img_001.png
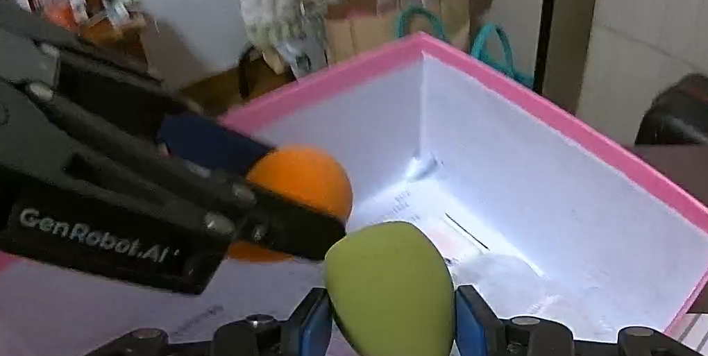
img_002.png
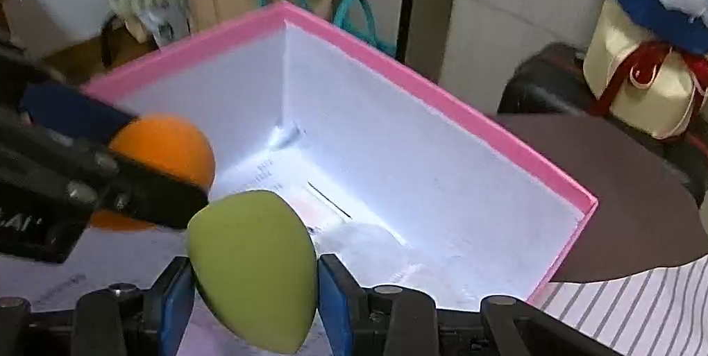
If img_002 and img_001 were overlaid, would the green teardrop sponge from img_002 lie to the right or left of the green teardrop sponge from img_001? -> left
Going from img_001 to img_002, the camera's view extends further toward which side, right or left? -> right
